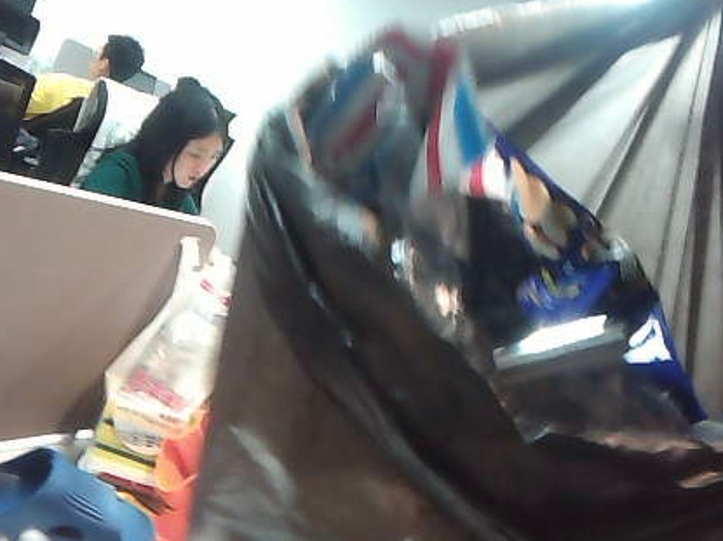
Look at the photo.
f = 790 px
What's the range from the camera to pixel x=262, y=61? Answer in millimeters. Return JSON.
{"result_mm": 5619}
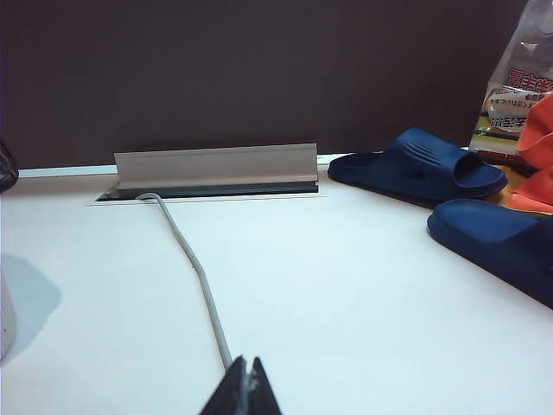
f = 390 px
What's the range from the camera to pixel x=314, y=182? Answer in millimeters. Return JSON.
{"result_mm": 675}
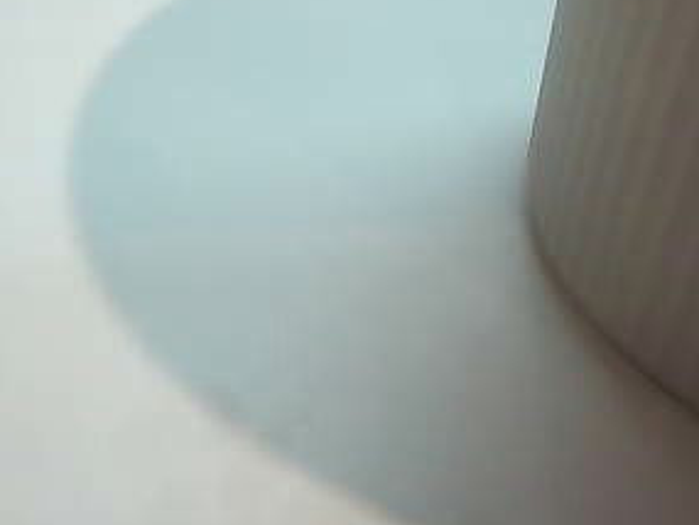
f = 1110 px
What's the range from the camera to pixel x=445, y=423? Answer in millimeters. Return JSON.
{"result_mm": 266}
